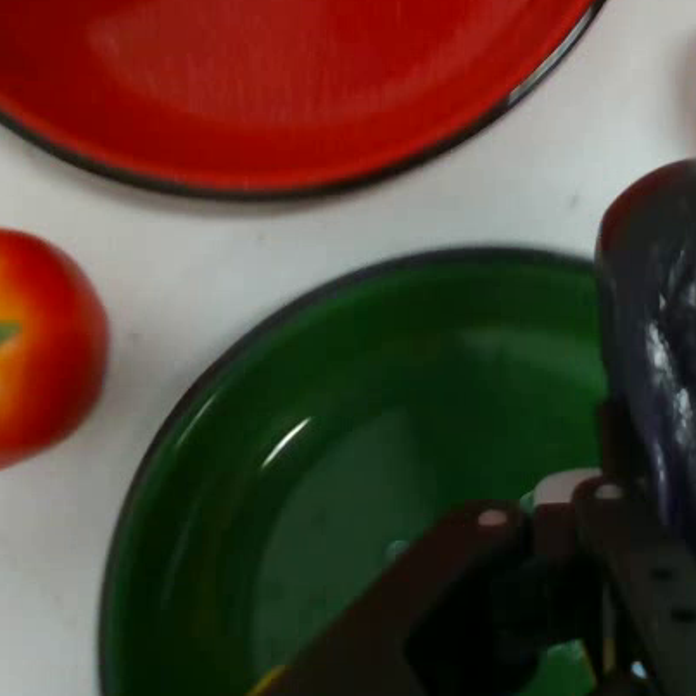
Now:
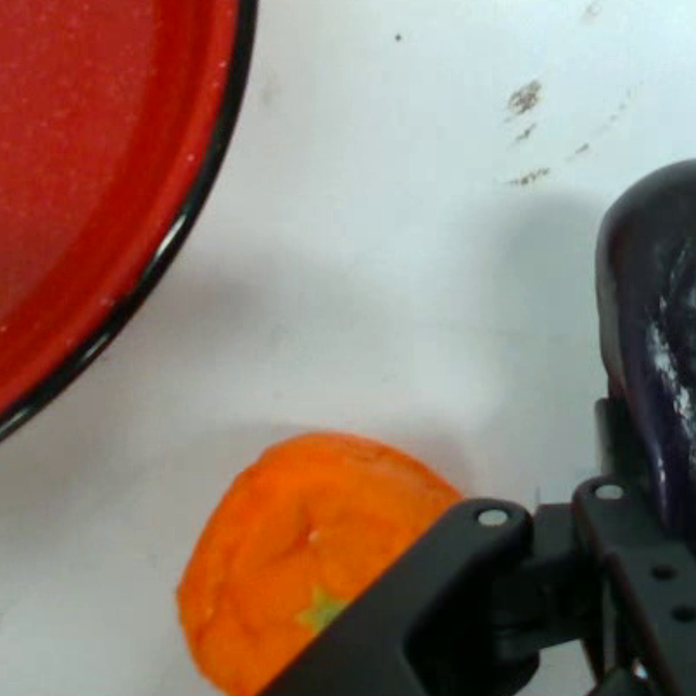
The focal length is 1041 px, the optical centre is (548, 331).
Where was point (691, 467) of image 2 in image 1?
moved
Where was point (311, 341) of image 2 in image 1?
out of view
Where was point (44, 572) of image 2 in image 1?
[594, 169]
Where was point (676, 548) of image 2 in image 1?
on the gripper
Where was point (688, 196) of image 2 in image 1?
moved
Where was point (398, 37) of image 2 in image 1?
out of view
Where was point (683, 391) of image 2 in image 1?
moved
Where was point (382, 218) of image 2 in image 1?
out of view
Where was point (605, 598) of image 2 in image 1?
on the gripper
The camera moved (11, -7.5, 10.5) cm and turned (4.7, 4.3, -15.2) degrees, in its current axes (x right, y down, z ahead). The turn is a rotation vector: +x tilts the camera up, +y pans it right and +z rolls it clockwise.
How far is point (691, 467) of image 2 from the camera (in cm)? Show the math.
In image 1: it moved, so can't triangulate
Depth ≈ 16.6 cm
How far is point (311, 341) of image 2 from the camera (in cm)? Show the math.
In image 1: out of view, so can't triangulate
Depth ≈ 24.6 cm
